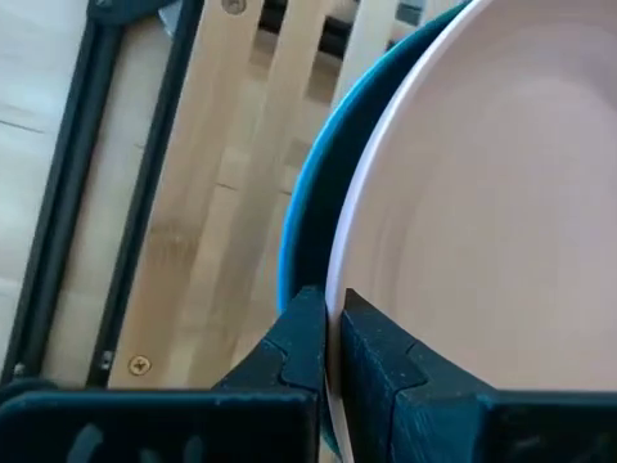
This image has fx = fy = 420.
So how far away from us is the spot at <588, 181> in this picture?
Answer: The camera is 5.4 in from the spot at <588, 181>.
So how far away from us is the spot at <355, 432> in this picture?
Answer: The camera is 3.2 in from the spot at <355, 432>.
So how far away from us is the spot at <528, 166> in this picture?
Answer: The camera is 5.1 in from the spot at <528, 166>.
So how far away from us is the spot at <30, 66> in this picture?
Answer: The camera is 10.9 in from the spot at <30, 66>.
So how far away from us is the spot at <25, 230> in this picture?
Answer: The camera is 11.3 in from the spot at <25, 230>.
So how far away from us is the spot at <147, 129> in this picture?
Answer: The camera is 11.7 in from the spot at <147, 129>.
